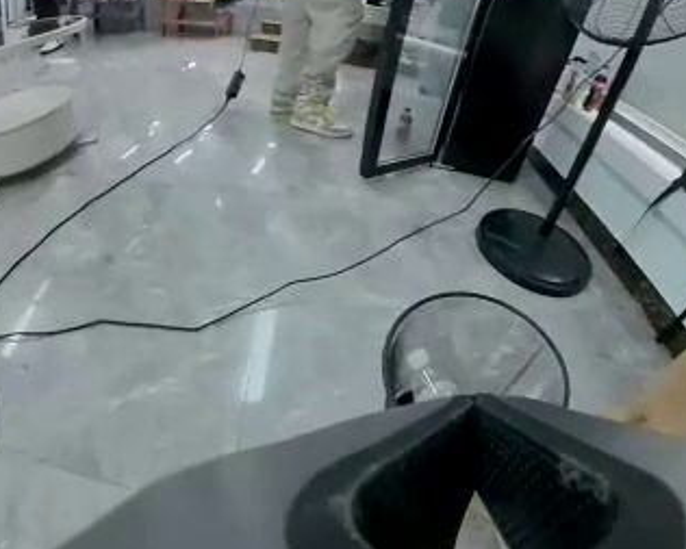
What is the distance between the camera and the bin at (476, 350)? [centimeters] A rough figure will do. Write numbers in words.
Forty-eight centimetres.
Could you estimate how far the spot at (285, 350) is from the camera? [centimeters] A rough figure will do. Write numbers in words.
Sixty-six centimetres.
Work out which of the spot at (643, 94) and the spot at (554, 124) is closer to the camera.
The spot at (643, 94).
Could you estimate how far the spot at (585, 53) is from the camera? [centimeters] A rough figure will do. Write numbers in words.
One hundred six centimetres.
How far is the spot at (294, 200) from where the picture was taken? [centimeters] A rough figure will do. Write numbers in words.
One hundred one centimetres.
